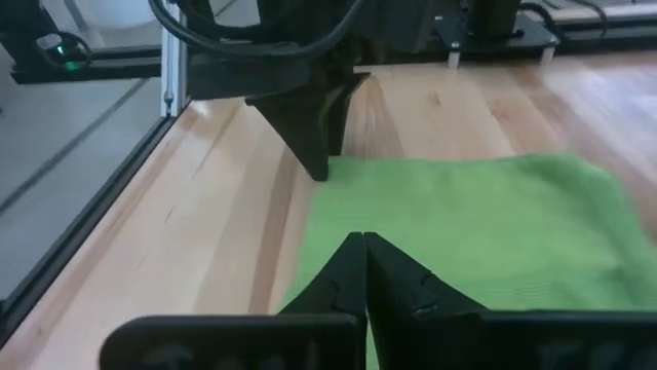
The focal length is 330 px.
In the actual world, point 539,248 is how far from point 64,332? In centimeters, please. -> 27.7
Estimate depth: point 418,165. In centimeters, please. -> 26.5
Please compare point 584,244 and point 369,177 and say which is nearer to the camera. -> point 584,244
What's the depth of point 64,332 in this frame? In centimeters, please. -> 18.2
